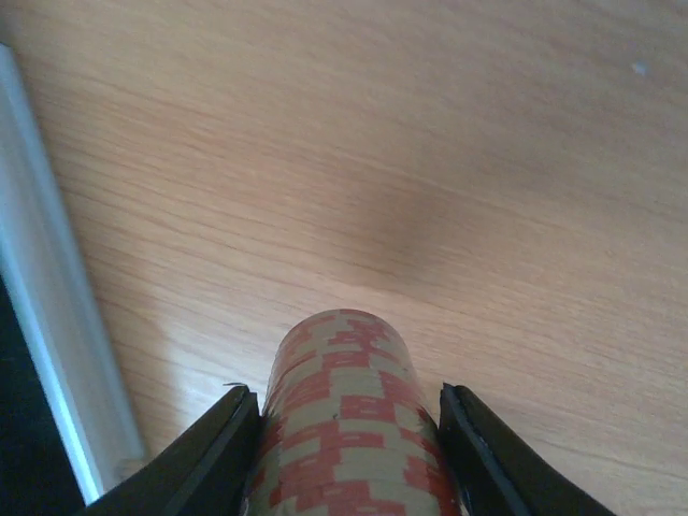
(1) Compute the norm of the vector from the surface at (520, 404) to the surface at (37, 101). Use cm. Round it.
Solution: 23
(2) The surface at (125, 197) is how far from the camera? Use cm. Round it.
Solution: 17
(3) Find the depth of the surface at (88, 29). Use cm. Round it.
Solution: 16
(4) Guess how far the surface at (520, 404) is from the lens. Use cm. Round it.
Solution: 17
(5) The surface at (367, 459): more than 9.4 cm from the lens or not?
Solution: Nope.
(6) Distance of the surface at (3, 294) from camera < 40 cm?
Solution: Yep.
